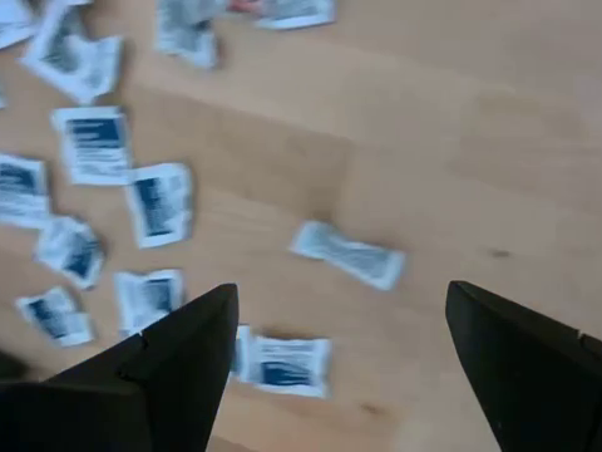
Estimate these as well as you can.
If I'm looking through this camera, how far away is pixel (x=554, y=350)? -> 6.7 cm.
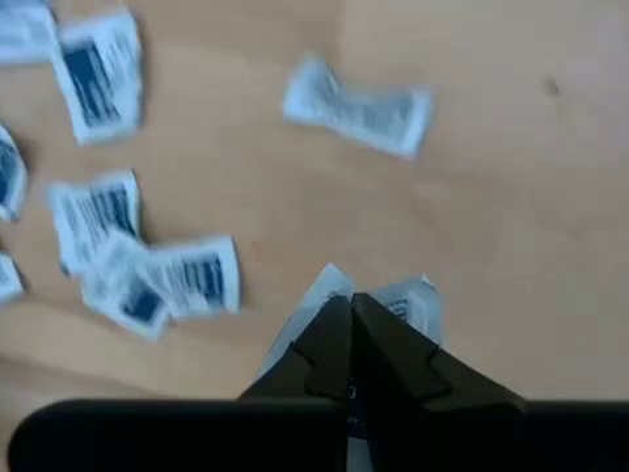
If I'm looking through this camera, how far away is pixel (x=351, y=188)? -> 19.6 cm.
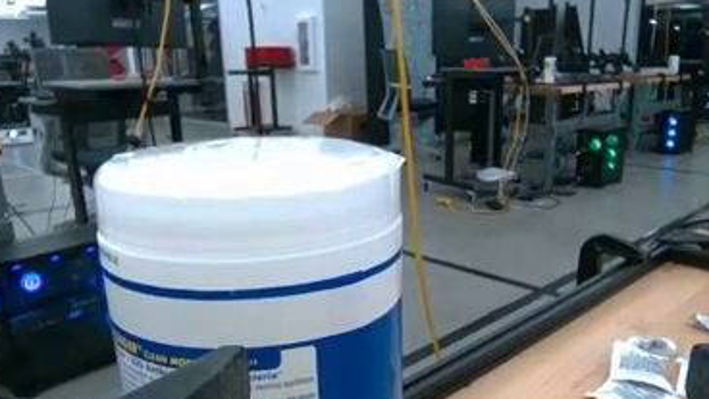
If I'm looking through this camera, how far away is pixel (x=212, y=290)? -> 18.1 cm.
